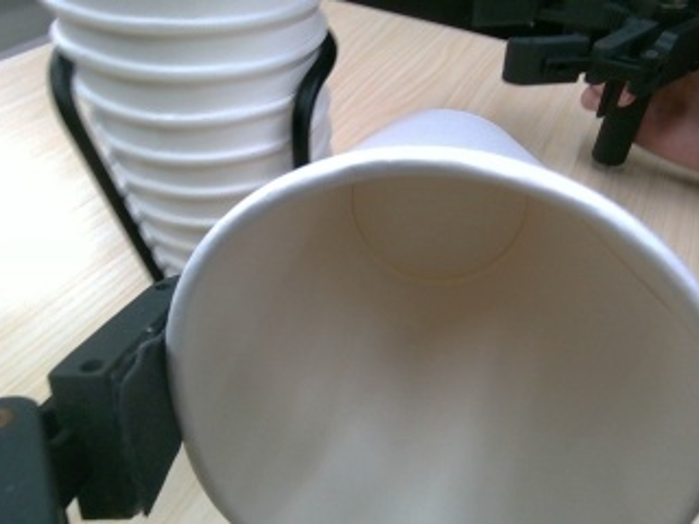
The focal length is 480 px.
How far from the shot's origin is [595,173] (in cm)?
34.6

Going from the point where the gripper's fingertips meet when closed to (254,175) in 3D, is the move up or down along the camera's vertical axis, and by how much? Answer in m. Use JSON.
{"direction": "up", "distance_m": 0.038}

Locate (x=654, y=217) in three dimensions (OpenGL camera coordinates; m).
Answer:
(0.208, 0.031, -0.315)

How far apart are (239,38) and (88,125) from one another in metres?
0.07

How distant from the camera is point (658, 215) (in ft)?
1.04

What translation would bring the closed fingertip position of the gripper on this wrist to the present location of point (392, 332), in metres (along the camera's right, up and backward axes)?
(-0.002, -0.011, -0.014)

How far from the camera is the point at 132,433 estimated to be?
0.216ft

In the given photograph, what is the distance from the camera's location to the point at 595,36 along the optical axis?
0.29 meters

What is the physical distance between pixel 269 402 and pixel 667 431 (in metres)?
0.07

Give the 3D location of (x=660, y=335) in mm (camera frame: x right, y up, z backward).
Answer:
(47, -11, -70)

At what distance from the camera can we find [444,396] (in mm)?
110

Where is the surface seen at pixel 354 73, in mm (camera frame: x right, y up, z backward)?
(5, 178, -446)

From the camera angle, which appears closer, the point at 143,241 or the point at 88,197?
the point at 143,241

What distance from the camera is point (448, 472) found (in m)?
0.10

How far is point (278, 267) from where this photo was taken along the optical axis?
93 mm

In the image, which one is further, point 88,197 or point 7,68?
point 7,68

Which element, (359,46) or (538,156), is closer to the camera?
(538,156)

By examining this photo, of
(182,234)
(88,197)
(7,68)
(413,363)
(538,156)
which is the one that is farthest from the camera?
(7,68)

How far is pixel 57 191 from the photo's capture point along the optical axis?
31.5cm

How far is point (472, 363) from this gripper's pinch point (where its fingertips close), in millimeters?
24

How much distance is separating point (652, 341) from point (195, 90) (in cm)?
13.1

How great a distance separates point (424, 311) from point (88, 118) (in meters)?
0.13

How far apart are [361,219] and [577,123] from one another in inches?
13.27

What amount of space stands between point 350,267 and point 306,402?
0.04m

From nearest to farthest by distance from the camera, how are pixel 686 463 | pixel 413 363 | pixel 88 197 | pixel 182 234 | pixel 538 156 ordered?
1. pixel 686 463
2. pixel 413 363
3. pixel 182 234
4. pixel 88 197
5. pixel 538 156

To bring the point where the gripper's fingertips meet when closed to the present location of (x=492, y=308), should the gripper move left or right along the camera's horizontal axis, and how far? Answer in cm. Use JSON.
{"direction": "right", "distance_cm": 2.5}

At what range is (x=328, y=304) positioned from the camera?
11.5 centimetres
